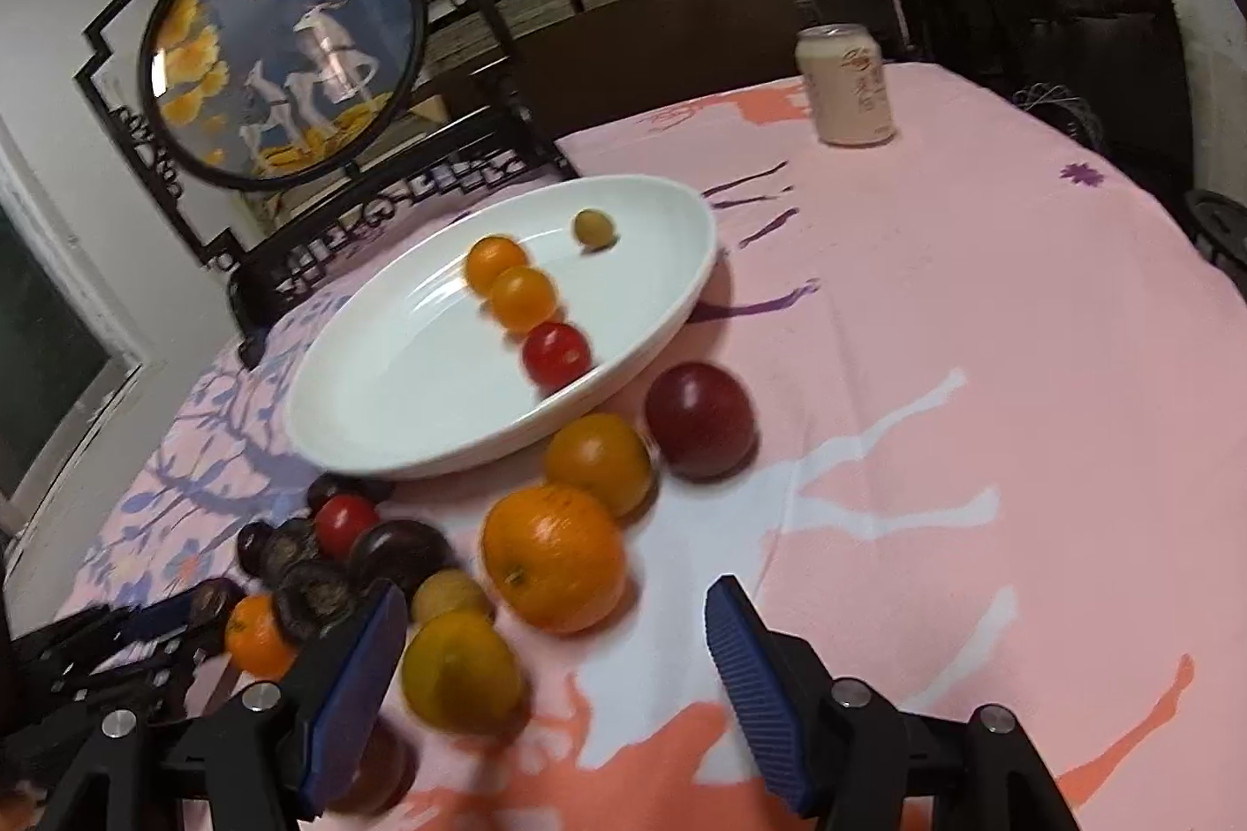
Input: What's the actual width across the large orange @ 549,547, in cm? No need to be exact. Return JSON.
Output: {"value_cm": 4}
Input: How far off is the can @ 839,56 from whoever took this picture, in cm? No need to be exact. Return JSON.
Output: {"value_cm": 26}
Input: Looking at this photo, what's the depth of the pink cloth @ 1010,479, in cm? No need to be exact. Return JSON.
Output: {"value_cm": 12}
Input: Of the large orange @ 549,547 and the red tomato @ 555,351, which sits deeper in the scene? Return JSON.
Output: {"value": "red tomato"}
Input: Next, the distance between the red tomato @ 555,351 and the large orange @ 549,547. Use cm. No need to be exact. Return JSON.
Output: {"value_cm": 10}
